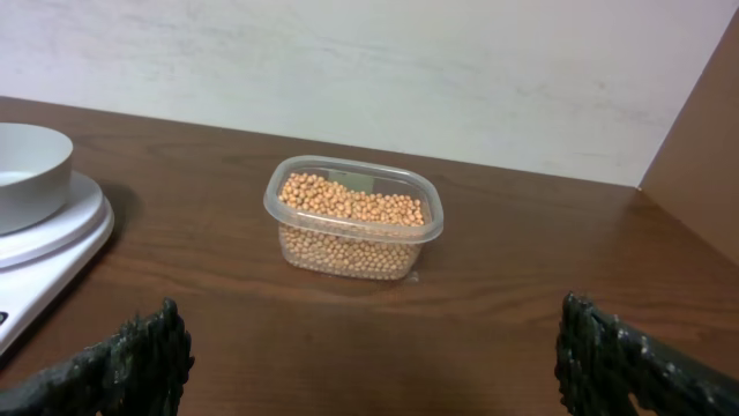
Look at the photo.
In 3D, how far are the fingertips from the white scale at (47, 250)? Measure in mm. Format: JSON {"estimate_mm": 297}
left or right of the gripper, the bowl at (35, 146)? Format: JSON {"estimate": "left"}
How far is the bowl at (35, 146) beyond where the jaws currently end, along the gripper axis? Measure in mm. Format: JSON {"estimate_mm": 237}
